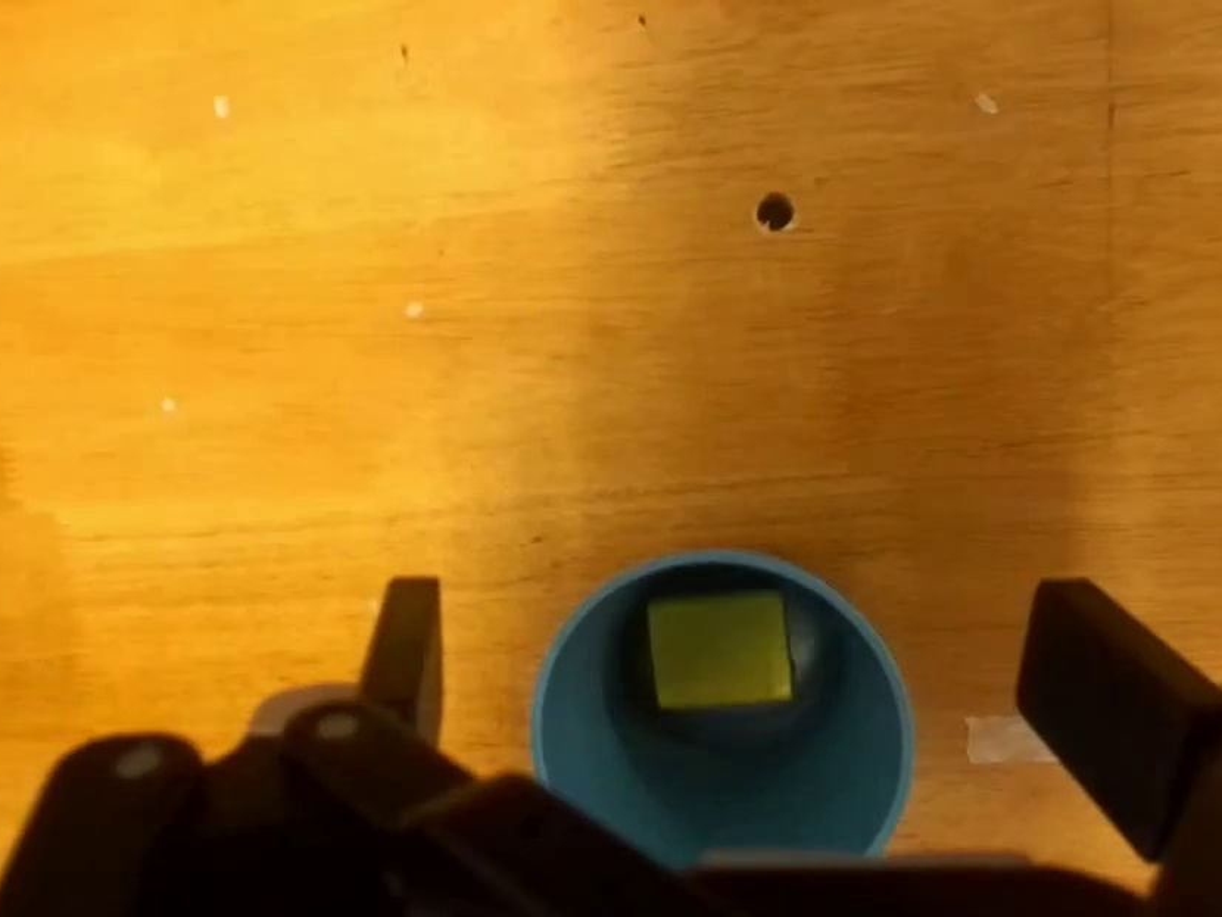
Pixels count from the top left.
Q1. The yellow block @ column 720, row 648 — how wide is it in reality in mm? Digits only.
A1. 34

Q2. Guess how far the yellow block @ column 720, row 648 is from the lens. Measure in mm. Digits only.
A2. 265

